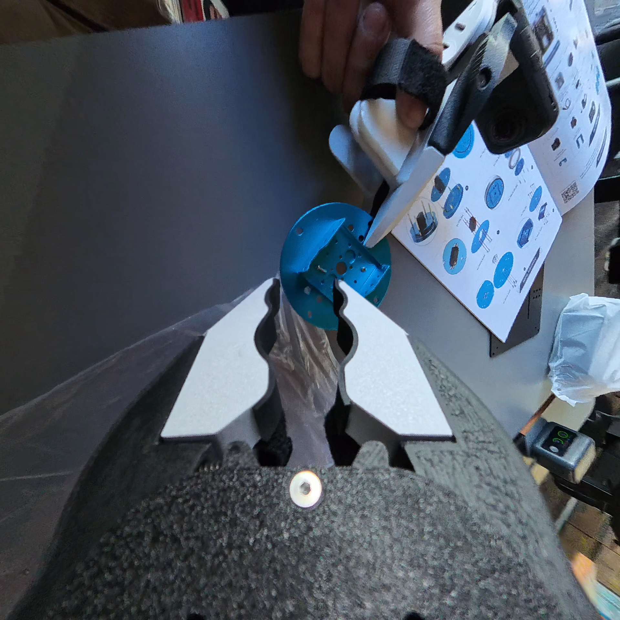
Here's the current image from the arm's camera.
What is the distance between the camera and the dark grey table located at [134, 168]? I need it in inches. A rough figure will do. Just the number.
6
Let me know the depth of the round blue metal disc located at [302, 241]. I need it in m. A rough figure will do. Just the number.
0.16
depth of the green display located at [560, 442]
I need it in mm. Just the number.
447
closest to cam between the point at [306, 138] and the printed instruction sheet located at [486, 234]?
point at [306, 138]
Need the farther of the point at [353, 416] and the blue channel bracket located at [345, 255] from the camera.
blue channel bracket located at [345, 255]
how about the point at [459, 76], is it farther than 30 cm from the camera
No.
